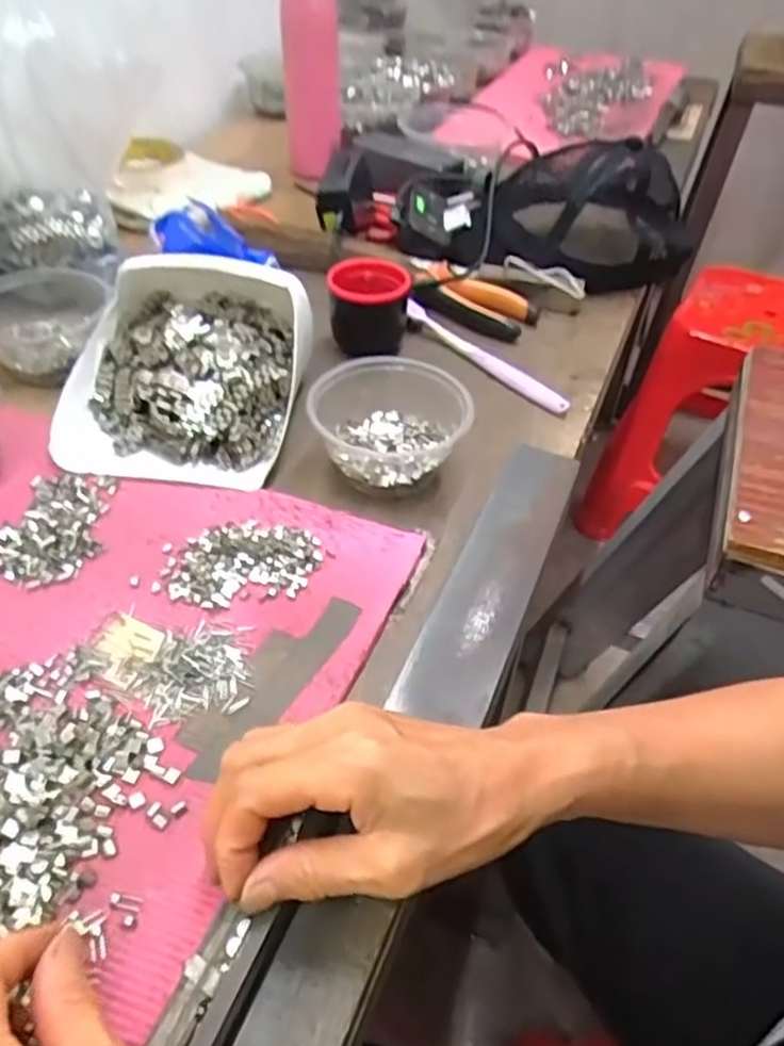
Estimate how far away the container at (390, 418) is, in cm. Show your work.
Edge pixels: (307, 414), (474, 414)
Actual span ≈ 11.4 cm
Apparent span = 474 − 307 = 167 px
Focal length ≈ 740 px
Distance = focal length × actual span ÷ apparent span = 740 × 11.4 ÷ 167 = 50.5 cm
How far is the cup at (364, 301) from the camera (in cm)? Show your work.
Edge pixels: (365, 256), (365, 357)
Actual span ≈ 8.3 cm
Apparent span = 357 − 256 = 101 px
Distance = focal length × actual span ÷ apparent span = 740 × 8.3 ÷ 101 = 60.8 cm
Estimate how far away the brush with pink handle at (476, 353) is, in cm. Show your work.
Edge pixels: (406, 309), (566, 412)
Actual span ≈ 15.8 cm
Apparent span = √((566 − 406)² + (412 − 309)²) = 190 px
Distance = focal length × actual span ÷ apparent span = 740 × 15.8 ÷ 190 = 61.5 cm
